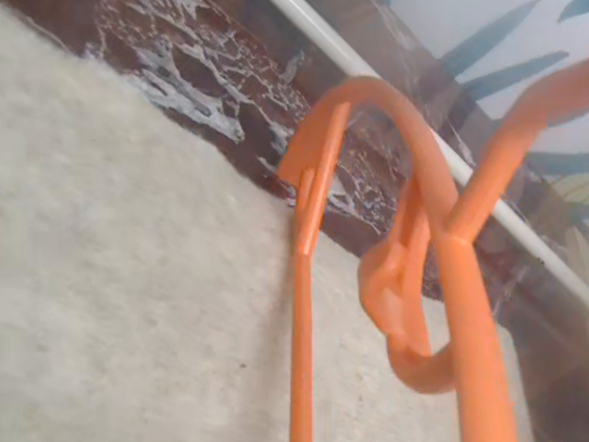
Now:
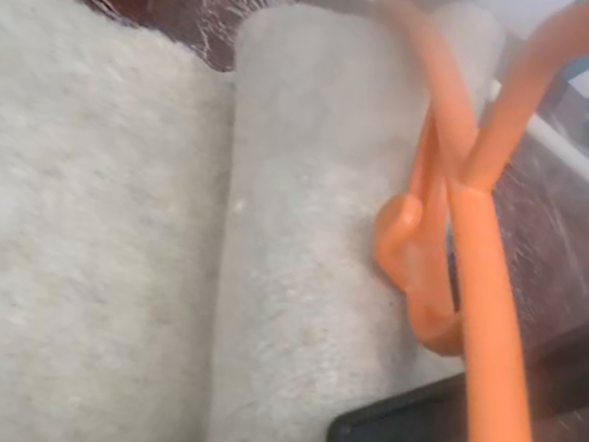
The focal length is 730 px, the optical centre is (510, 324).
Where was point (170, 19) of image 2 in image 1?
[65, 14]
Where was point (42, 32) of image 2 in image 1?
out of view
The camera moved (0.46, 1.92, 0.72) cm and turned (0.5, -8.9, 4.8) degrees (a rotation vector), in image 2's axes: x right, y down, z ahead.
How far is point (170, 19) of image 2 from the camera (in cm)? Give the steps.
Same point in image 1: (65, 14)
Lens distortion: small, but non-square pixels can throw off triangulation
Estimated depth ~ 28.9 cm
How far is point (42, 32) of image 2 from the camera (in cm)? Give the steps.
Same point in image 1: out of view, so can't triangulate
Estimated depth ~ 21.2 cm
